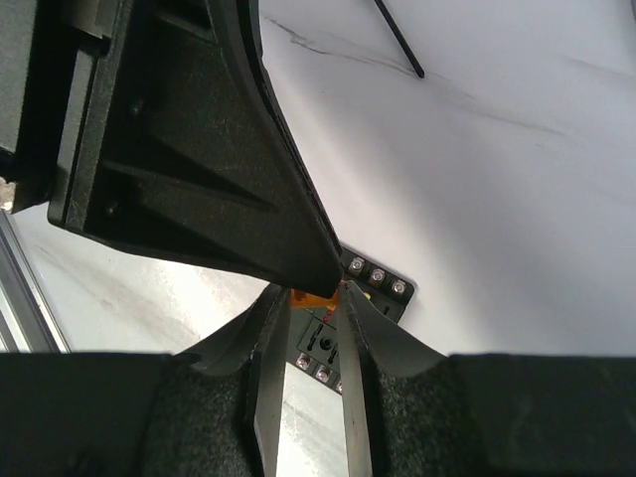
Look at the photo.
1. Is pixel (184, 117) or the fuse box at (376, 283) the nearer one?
pixel (184, 117)
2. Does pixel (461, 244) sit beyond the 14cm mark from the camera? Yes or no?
yes
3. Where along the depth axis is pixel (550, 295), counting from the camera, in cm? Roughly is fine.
about 24cm
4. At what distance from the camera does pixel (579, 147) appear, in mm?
about 244mm
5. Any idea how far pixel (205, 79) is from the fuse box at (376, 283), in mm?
about 182mm
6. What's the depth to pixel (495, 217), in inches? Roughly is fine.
about 10in
